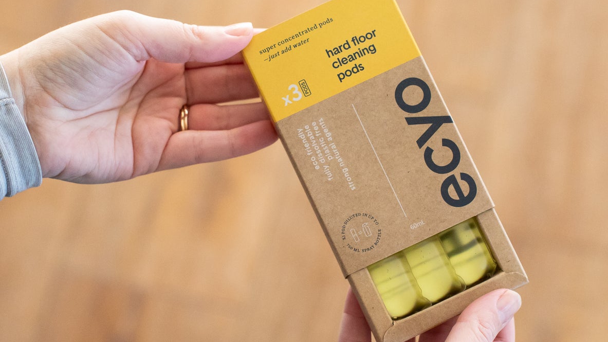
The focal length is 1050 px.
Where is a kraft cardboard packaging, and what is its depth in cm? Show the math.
Pixel: (380, 156)
Edge pixels: (311, 11), (450, 314)
Size in pixels = √((450 - 311)² + (314 - 11)²) = 333 px
True size ≈ 13.3 cm
Distance = focal length · true size / size in pixels = 1050 · 13.3 / 333 = 41.9 cm
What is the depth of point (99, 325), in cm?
56.1
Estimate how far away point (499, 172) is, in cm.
57.4
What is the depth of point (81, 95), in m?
0.444
